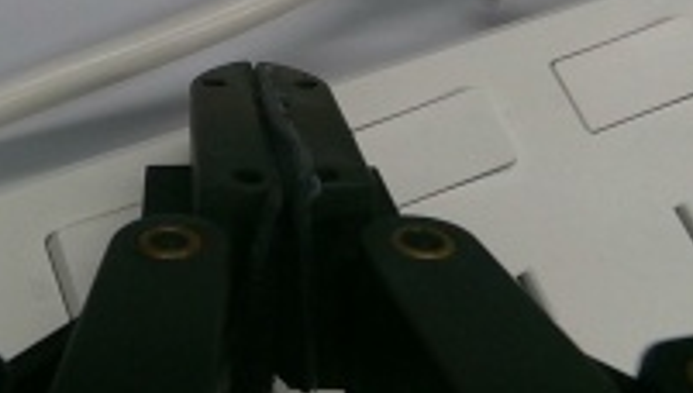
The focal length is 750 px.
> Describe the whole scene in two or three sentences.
A dark gripper with two jaws held close together reaches in from the bottom of the view. Behind it is a pale, flat surface marked with rounded rectangular outlines and a few dark slots. A blurry, light-coloured tube or cable runs across the upper left over a greyish background.
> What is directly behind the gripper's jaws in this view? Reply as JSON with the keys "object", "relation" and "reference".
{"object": "pale flat surface with rectangular outlines", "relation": "behind", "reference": "gripper jaws"}
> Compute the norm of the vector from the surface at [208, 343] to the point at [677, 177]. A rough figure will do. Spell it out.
Ten centimetres
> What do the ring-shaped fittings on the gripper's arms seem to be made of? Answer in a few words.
Brass-coloured metal
